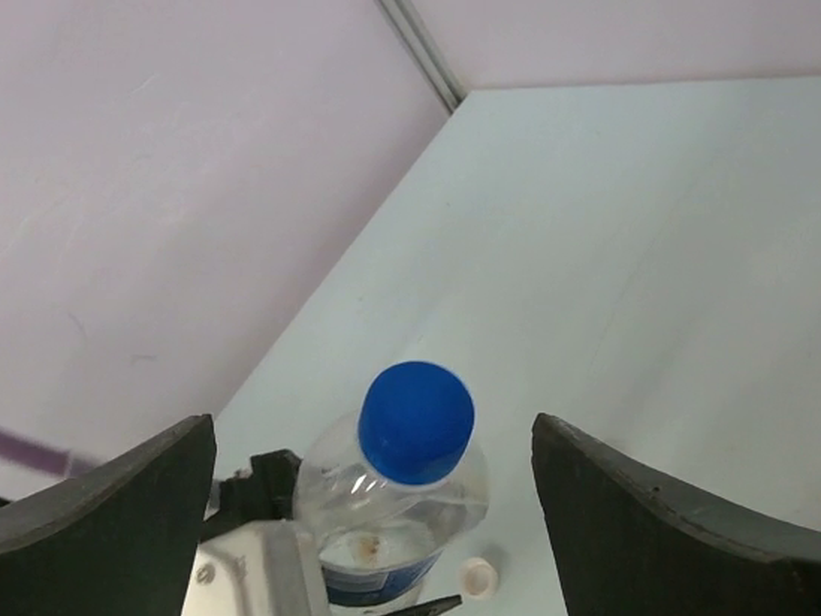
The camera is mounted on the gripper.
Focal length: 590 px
[INFO] the white cap located at (x=477, y=574) grasp width: 0.033 meters.
[INFO] the blue cap located at (x=417, y=417)_width: 0.029 meters.
[INFO] the blue cap located at (x=417, y=417) camera depth: 0.149 meters.
